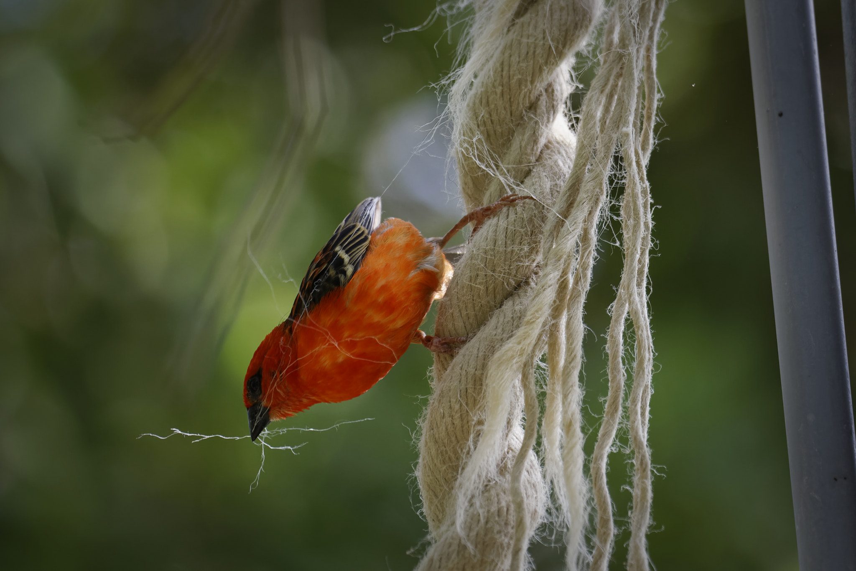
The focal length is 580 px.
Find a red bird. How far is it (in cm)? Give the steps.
Location: (354, 315)
Opposite edges: (249, 420), (511, 194)
Size in pixels = sqrt((511 - 249)**2 + (420 - 194)**2) = 346 px
Real size ~ 9.8 cm
Depth = focal length * real size / size in pixels = 580 * 9.8 / 346 = 16.4 cm
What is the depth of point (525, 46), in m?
0.124
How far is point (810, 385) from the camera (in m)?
0.105
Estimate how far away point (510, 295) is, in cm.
12.4
